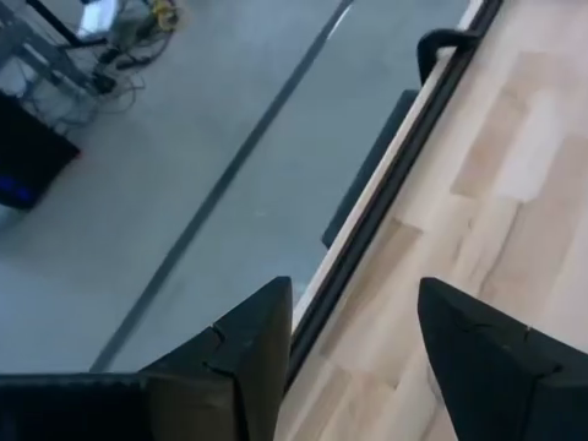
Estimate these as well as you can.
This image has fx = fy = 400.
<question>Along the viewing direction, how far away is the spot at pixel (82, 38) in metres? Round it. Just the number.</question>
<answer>2.8</answer>
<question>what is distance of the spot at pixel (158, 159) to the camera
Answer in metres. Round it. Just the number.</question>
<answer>2.4</answer>
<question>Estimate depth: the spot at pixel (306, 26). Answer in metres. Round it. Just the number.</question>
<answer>2.6</answer>
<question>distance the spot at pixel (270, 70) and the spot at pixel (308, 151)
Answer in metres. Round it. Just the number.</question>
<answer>0.8</answer>
